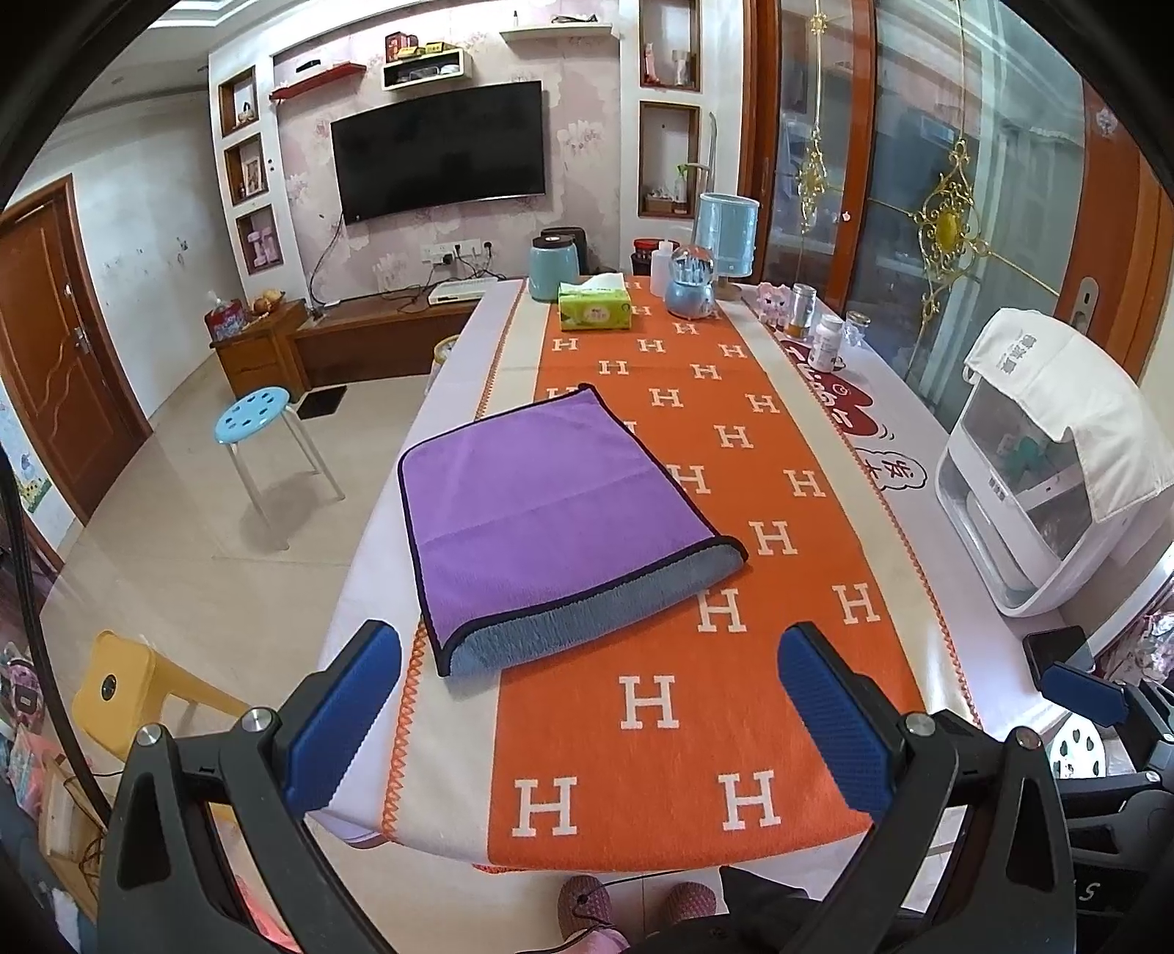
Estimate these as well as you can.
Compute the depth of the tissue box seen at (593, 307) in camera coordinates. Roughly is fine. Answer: 78cm
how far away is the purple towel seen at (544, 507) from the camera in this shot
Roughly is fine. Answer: 48cm
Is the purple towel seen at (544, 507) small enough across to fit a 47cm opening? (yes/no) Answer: yes
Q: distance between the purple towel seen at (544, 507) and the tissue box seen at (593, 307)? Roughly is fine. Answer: 47cm
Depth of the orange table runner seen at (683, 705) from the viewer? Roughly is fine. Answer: 33cm
